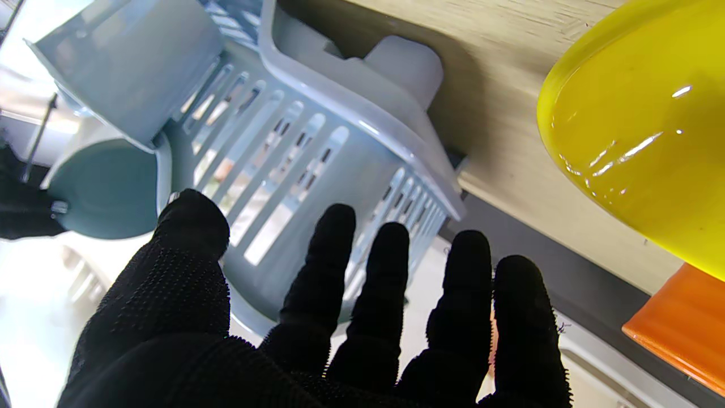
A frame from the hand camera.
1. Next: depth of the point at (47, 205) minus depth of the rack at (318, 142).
Around 0.19 meters deeper.
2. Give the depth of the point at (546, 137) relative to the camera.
Looks like 0.10 meters.
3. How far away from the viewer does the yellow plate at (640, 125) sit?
Around 0.09 meters.
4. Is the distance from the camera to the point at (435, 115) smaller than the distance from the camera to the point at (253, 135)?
No
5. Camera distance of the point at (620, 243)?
Approximately 0.30 meters.
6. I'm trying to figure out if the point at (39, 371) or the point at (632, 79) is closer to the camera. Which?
The nearer one is the point at (632, 79).
